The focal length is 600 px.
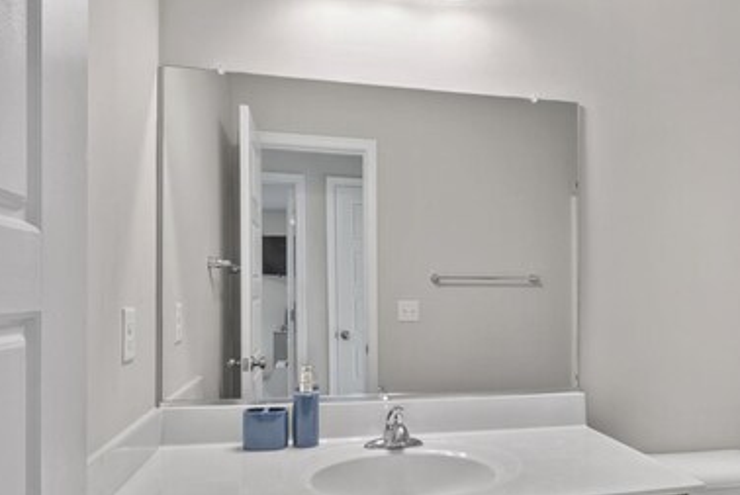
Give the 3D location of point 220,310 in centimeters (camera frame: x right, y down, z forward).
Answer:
(-39, 17, 166)

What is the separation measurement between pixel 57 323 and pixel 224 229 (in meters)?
0.99

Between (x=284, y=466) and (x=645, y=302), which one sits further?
(x=645, y=302)

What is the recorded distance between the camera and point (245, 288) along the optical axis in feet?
5.46

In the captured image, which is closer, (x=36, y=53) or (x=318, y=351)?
(x=36, y=53)

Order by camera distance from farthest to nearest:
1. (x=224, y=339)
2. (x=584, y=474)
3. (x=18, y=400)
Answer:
(x=224, y=339)
(x=584, y=474)
(x=18, y=400)

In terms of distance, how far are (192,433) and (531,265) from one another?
1046 millimetres

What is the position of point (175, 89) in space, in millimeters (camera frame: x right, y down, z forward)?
(-496, -407, 1673)

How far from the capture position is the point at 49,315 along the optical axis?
2.21 ft

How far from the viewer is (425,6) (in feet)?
5.86

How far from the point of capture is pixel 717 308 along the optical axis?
1.85m

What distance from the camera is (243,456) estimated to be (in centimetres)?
146

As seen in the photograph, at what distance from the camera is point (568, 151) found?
5.93 ft

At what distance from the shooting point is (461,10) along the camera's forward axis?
1.79 m

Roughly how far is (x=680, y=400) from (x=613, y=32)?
46.8 inches

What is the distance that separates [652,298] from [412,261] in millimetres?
790

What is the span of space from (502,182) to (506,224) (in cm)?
12

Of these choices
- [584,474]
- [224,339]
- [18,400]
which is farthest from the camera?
[224,339]

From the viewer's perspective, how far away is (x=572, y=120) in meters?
1.81

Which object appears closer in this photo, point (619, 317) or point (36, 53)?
point (36, 53)

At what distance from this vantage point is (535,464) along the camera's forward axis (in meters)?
1.35

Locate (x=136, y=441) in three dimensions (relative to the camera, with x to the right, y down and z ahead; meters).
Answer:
(-0.50, 0.43, 1.35)

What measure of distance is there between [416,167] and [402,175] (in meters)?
0.05
